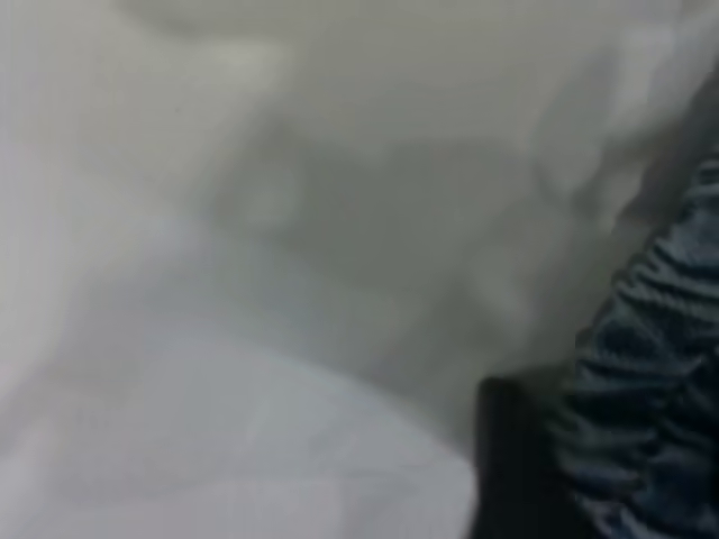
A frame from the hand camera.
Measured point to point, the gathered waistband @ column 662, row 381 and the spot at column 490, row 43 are 59 mm apart.
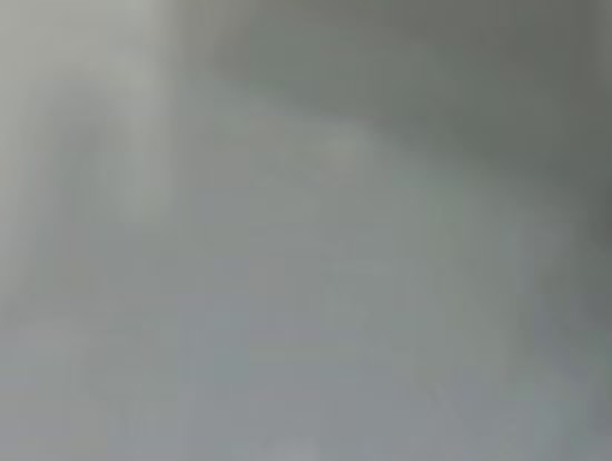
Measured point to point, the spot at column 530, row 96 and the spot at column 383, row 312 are 30 mm apart.
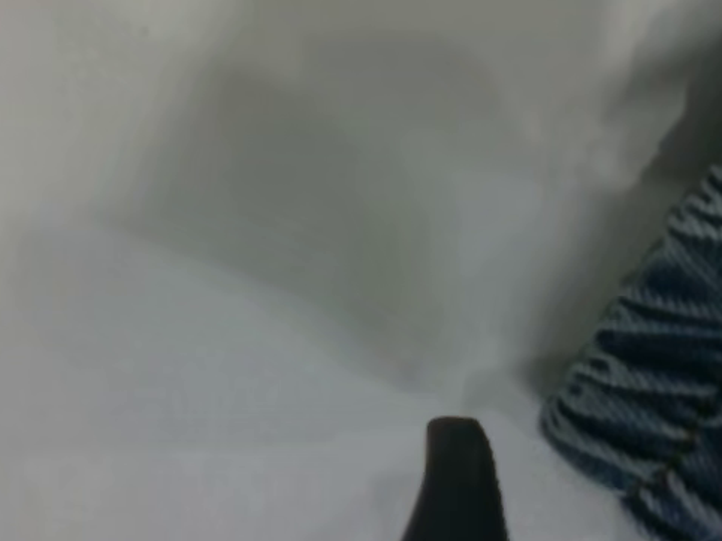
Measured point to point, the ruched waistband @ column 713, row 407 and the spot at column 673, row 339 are 11 mm apart.
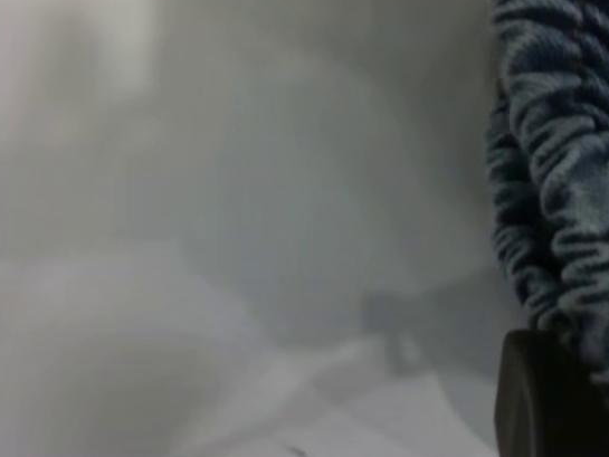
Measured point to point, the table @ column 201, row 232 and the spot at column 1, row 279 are 49 mm apart.
